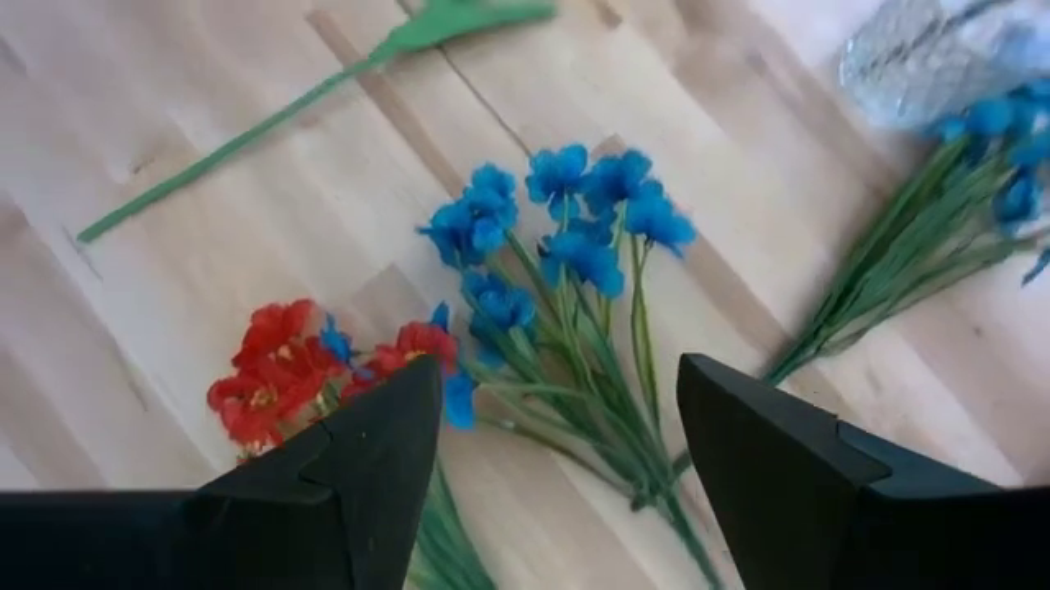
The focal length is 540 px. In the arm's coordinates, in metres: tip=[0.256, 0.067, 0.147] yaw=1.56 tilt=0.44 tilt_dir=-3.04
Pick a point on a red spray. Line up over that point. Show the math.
Red spray: pixel (296, 361)
Spot straight below the gripper: (564, 355)
Offset right in the image ≈ -0.107 m
Offset up in the image ≈ -0.002 m
Image right, in the arm's axes = (cos(yaw), sin(yaw)) = (cos(1.56), sin(1.56)) = (0.011, 1.000)
Image up, in the arm's axes = (-sin(yaw), cos(yaw)) = (-1.000, 0.011)
Move = offset right × image right + offset up × image up = -0.107 × (0.011, 1.000) + (-0.002) × (-1.000, 0.011) = (0.001, -0.107) m
Target = tip + move = (0.256, 0.067) + (0.001, -0.107) = (0.257, -0.040) m
Length of the move = √(0.001² + (-0.107)²) = 0.107 m
Lined up before moving (within 0.02 m)? 0.107 ≥ 0.02, so no
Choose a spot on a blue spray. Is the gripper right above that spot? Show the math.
Blue spray: pixel (583, 258)
Spot straight below the gripper: (564, 355)
Offset right in the image ≈ 0.009 m
Offset up in the image ≈ 0.042 m
Image right, in the arm's axes = (cos(yaw), sin(yaw)) = (cos(1.56), sin(1.56)) = (0.011, 1.000)
Image up, in the arm's axes = (-sin(yaw), cos(yaw)) = (-1.000, 0.011)
Move = offset right × image right + offset up × image up = 0.009 × (0.011, 1.000) + 0.042 × (-1.000, 0.011) = (-0.042, 0.009) m
Target = tip + move = (0.256, 0.067) + (-0.042, 0.009) = (0.214, 0.076) m
Length of the move = √((-0.042)² + 0.009²) = 0.043 m
Lined up (within 0.02 m)? 0.043 ≥ 0.02, so no
